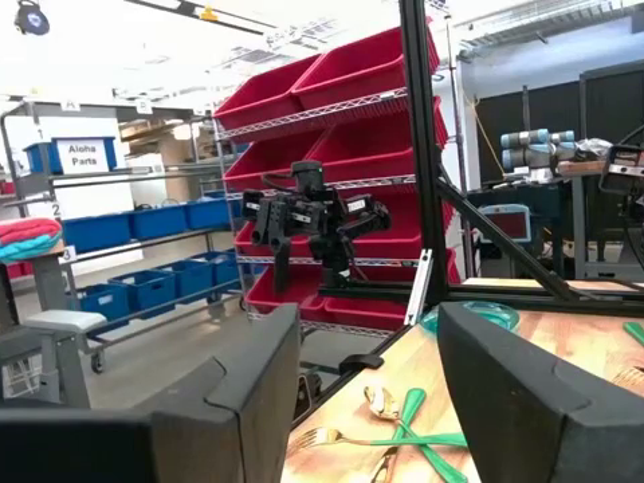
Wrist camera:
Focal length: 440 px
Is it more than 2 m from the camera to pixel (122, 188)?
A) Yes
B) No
A

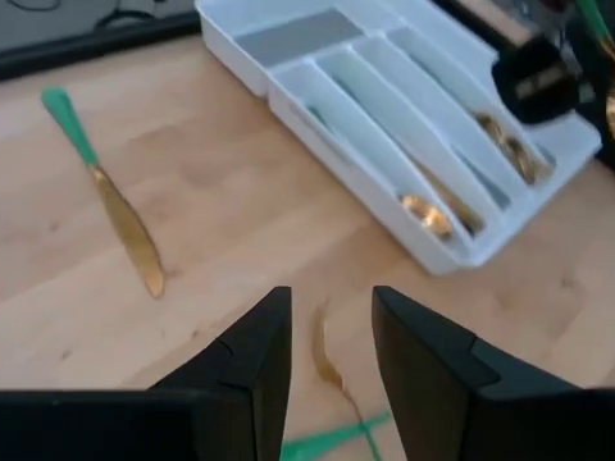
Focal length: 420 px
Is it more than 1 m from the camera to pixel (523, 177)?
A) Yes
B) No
B

